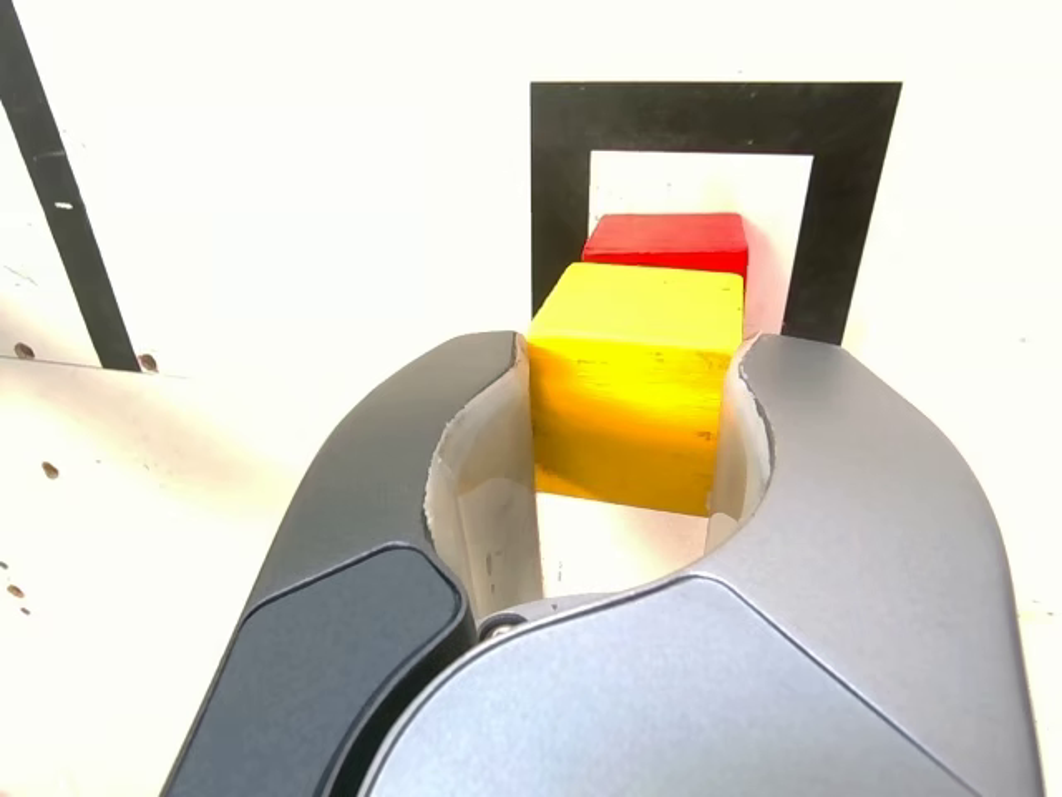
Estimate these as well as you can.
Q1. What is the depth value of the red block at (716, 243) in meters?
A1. 0.163 meters

